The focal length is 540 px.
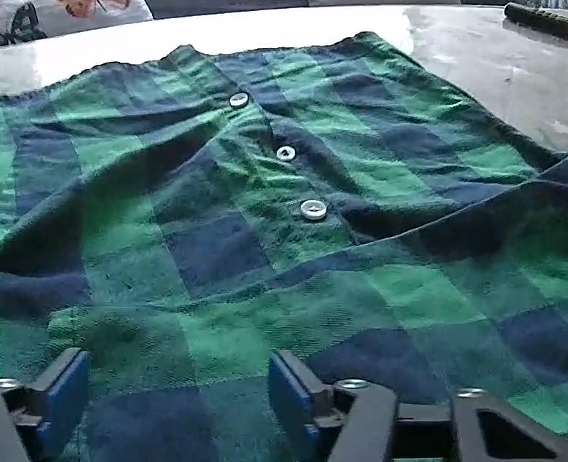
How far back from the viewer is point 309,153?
0.32m

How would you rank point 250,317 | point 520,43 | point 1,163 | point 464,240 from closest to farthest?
1. point 250,317
2. point 464,240
3. point 1,163
4. point 520,43

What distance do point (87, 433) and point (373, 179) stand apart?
208 millimetres

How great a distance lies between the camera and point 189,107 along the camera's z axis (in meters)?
0.36

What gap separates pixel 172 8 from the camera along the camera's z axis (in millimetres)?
1732

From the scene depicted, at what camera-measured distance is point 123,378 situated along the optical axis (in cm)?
17.6

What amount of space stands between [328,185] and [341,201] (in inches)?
0.91

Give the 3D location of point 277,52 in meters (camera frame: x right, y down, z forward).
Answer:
(-0.002, -0.154, 0.454)

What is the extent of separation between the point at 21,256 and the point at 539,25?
65.4 centimetres

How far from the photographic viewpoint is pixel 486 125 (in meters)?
0.35

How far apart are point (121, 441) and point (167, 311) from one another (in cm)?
6.7

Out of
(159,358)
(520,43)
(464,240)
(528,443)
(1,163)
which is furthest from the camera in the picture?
(520,43)

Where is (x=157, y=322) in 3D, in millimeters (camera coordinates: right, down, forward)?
(-48, 35, 201)

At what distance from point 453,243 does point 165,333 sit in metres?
0.14

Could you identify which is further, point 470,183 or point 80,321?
point 470,183

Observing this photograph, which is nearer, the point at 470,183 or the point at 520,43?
the point at 470,183

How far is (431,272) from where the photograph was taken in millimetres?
230

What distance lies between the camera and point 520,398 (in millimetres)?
168

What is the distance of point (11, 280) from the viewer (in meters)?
0.21

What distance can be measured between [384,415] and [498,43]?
549mm

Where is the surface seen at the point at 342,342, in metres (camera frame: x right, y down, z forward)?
(0.022, 0.039, 0.190)

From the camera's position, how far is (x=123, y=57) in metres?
0.46
